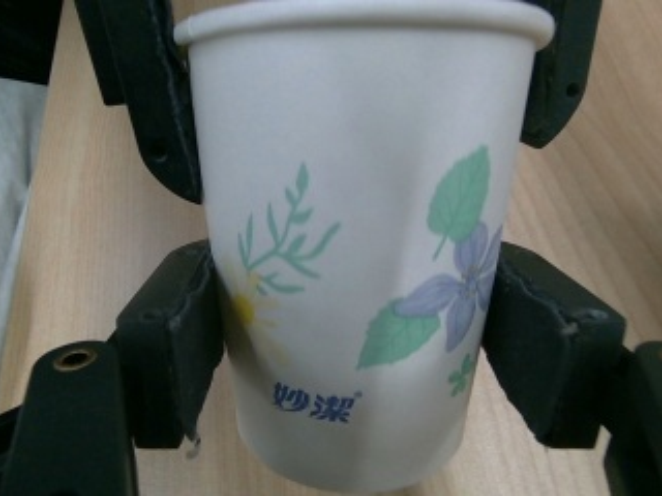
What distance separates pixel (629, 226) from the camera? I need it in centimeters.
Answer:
Approximately 17.8 cm.
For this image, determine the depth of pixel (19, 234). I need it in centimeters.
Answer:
Somewhere near 19.4 cm.
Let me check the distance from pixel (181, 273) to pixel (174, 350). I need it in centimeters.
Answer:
Straight line: 1.7 cm.
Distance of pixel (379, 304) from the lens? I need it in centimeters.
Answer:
Depth: 6.6 cm.
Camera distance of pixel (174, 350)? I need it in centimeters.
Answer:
It's about 6.3 cm away.
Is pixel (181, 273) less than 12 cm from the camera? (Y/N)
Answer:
Y
